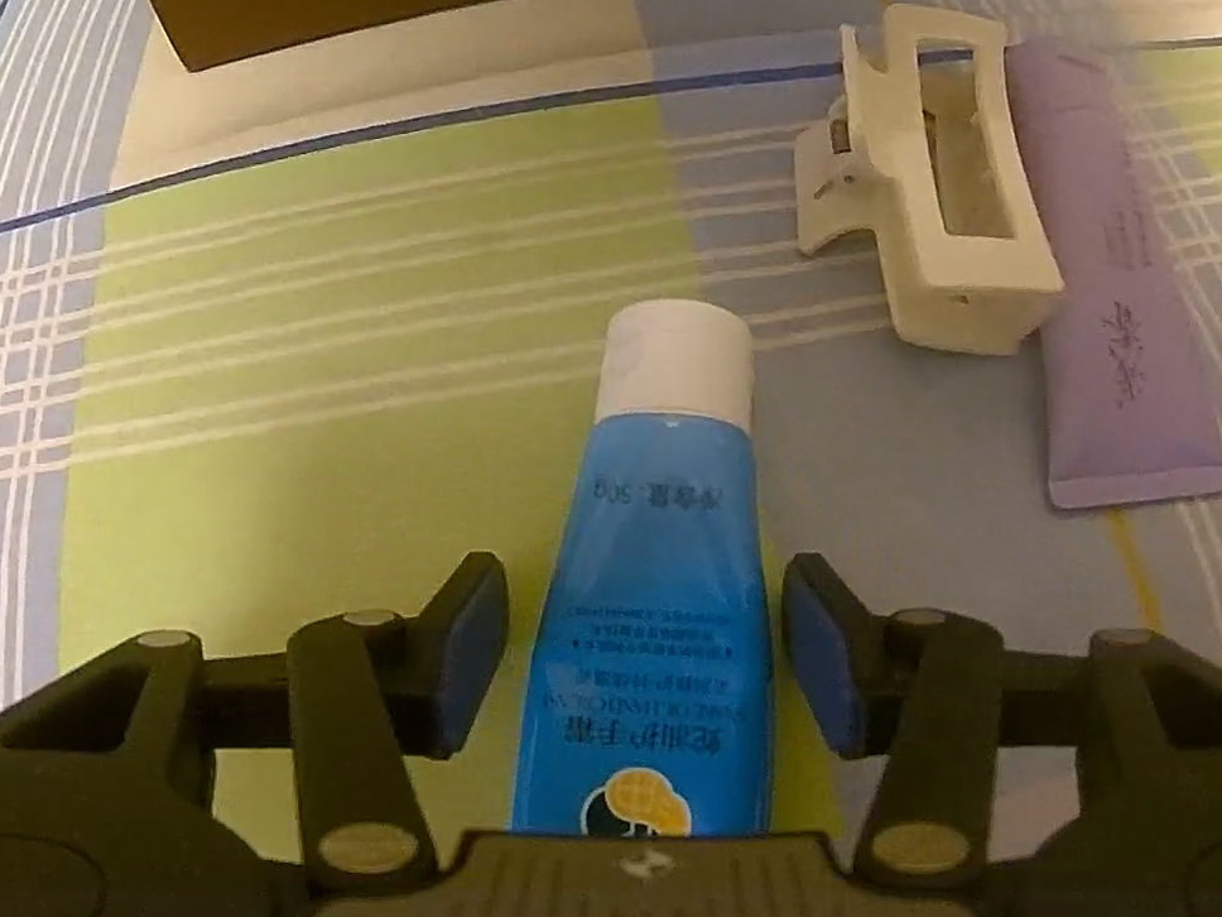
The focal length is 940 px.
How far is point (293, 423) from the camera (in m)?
0.18
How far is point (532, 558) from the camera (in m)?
0.17
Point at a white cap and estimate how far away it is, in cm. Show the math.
Position in the image: (674, 353)
Edge pixels: (604, 357), (752, 368)
Size in pixels = sqrt((752 - 604)**2 + (368 - 357)**2) = 148 px
Real size ~ 2.6 cm
Depth = focal length * real size / size in pixels = 940 * 2.6 / 148 = 16.5 cm
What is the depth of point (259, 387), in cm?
18.9
